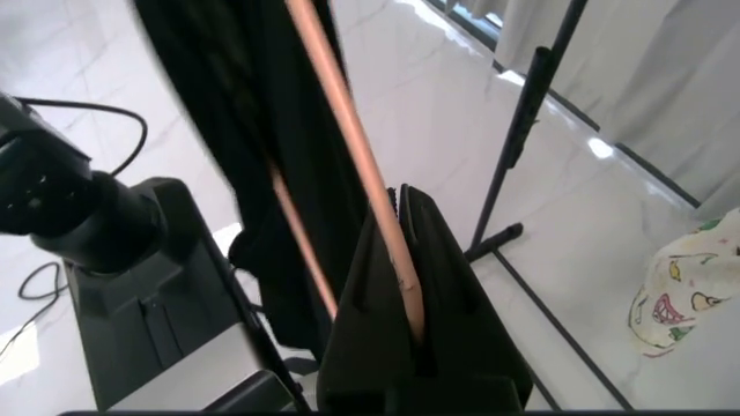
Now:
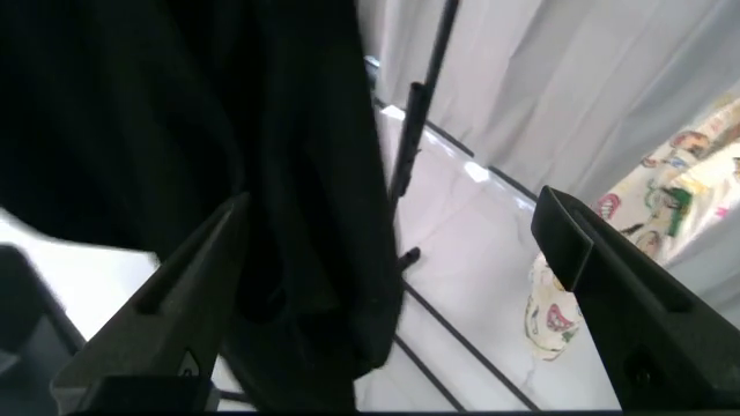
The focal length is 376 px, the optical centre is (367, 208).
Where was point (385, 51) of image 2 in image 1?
[511, 10]
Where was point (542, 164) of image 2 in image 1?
[689, 145]
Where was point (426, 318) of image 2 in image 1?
[519, 295]
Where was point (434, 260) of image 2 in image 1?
[537, 238]
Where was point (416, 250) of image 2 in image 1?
[519, 225]
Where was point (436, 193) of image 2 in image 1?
[549, 168]
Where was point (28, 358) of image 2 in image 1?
[192, 266]
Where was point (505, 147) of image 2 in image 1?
[641, 123]
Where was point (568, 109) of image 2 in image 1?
[737, 79]
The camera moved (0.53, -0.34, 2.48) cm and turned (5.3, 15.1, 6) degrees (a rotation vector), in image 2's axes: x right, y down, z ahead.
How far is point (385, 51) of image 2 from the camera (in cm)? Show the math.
Match in image 1: (511, 10)
Lens distortion: small
Corrected for the turn = (511, 10) rotated by (-5.3, -15.1, -6) degrees = (385, 54)
Disparity in y = 54 - 51 = 3 px, too small to triangulate
Depth by eye ~ 157.5 cm
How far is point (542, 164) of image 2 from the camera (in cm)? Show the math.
Match in image 1: (689, 145)
Lens distortion: small
Corrected for the turn = (689, 145) rotated by (-5.3, -15.1, -6) degrees = (539, 164)
Disparity in x = 539 - 542 = -3 px, too small to triangulate
Depth by eye ~ 144.6 cm
